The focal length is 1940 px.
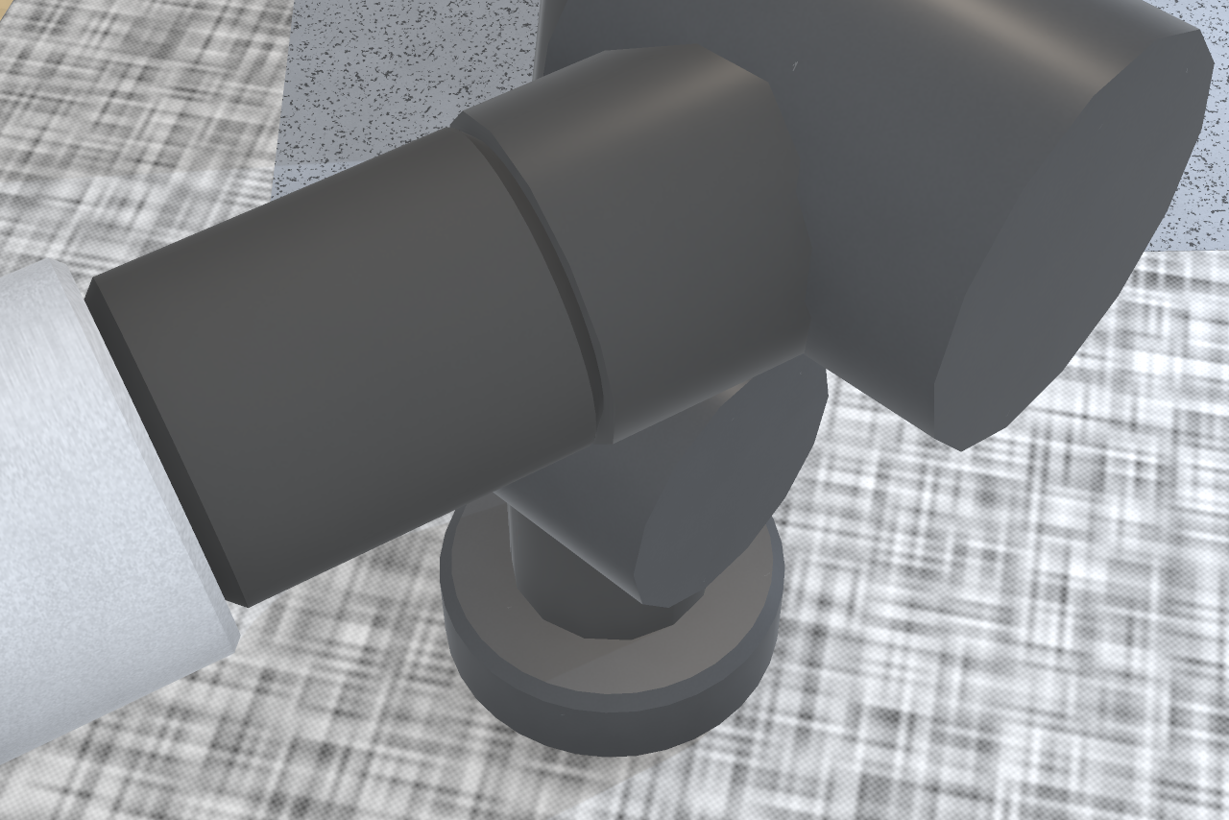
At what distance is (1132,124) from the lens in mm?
325

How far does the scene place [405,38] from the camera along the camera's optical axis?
0.82 metres

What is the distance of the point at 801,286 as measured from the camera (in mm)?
327

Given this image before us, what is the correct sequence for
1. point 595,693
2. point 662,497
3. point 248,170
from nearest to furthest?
1. point 662,497
2. point 595,693
3. point 248,170

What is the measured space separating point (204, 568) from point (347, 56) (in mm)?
547

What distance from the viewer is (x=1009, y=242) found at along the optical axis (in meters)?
0.31

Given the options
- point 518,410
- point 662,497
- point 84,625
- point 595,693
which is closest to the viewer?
point 84,625

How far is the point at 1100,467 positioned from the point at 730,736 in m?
0.17

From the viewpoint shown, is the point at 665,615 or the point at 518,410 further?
the point at 665,615

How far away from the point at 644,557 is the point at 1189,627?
222 millimetres

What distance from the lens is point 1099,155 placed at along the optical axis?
32.1 cm

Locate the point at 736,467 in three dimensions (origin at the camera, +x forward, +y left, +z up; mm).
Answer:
(528, -33, -16)

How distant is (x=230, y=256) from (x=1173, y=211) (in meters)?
0.53

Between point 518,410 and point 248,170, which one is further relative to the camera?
point 248,170

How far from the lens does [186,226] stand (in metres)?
0.75

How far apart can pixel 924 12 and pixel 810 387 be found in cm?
23.1

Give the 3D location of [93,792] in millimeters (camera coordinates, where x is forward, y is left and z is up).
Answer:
(598, 160, -118)

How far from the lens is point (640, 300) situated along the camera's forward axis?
0.32 meters

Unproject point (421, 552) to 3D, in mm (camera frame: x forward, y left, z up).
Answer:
(655, 65, -48)

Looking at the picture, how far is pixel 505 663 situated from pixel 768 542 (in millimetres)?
93

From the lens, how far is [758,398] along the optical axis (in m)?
0.51

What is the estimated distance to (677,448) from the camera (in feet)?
1.63

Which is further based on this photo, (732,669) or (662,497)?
(732,669)
